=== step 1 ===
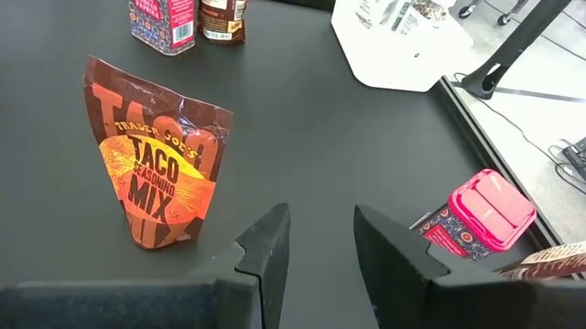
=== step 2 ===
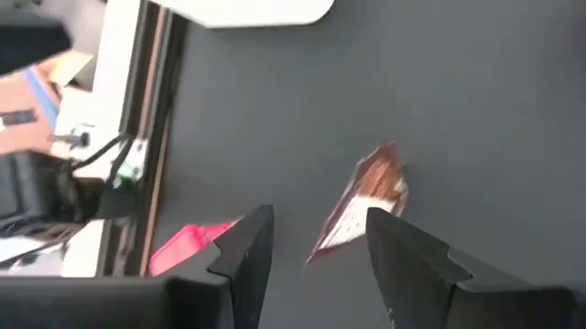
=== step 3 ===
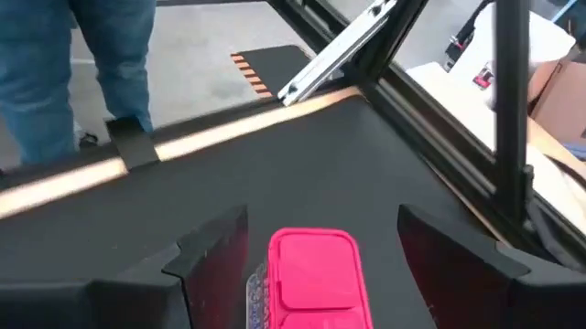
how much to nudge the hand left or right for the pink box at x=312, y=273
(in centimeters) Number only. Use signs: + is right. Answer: -0.3
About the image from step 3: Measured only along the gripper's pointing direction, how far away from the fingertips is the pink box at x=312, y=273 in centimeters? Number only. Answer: 1.5
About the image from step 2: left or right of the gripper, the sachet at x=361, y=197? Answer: right
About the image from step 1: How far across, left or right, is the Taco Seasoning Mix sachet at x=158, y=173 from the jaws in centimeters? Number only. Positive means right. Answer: -9.1
